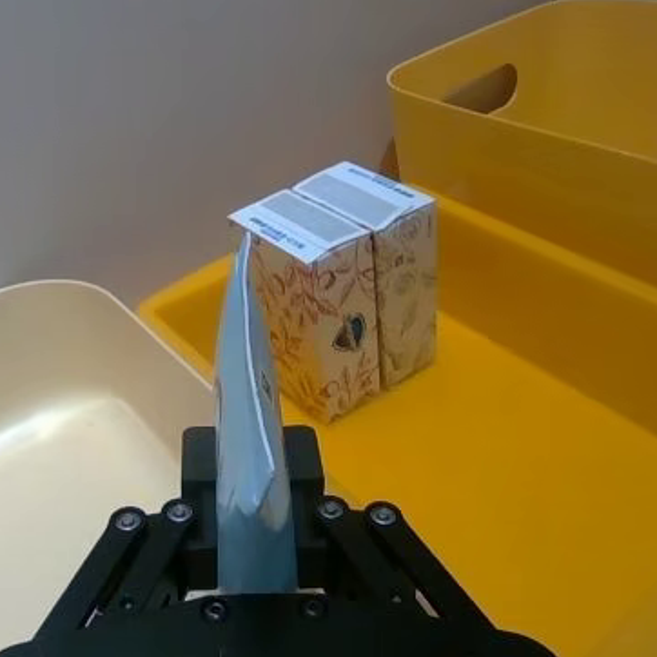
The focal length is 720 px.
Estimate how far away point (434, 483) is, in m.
0.318
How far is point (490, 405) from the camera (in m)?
0.351
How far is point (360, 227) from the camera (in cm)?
30.8
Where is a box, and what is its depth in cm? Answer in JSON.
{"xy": [313, 274], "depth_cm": 29.8}
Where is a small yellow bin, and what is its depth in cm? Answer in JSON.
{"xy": [579, 120], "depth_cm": 51.8}
